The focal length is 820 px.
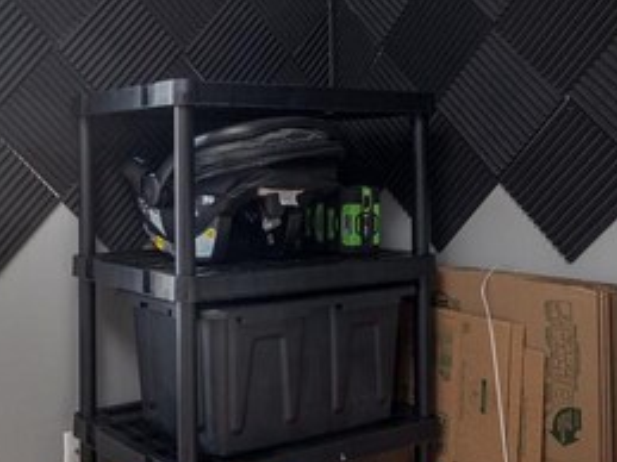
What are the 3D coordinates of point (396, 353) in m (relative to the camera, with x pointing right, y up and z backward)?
(0.22, -0.32, -2.28)

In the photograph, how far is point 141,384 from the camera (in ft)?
7.03

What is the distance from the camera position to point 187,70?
93.8 inches

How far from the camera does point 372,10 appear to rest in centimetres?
258

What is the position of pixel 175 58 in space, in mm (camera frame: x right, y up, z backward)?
(-392, 509, -2344)

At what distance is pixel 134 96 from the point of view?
1869mm

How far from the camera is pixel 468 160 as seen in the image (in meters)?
2.38

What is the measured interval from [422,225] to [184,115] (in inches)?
31.6

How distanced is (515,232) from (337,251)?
46 cm

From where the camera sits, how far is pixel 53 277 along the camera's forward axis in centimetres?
217

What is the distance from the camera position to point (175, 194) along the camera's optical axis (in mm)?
1820

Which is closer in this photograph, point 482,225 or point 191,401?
point 191,401

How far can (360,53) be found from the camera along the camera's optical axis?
2646mm

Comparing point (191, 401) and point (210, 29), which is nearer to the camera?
point (191, 401)

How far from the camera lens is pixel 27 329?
2133 millimetres

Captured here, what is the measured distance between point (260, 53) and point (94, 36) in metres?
0.57

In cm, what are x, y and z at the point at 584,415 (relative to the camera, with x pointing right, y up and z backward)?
(61, -42, -207)

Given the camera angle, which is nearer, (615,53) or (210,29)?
(615,53)

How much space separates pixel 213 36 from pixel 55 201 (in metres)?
0.70

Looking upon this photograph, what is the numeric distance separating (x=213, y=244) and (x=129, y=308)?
47cm

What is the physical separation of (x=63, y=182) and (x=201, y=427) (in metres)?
0.76
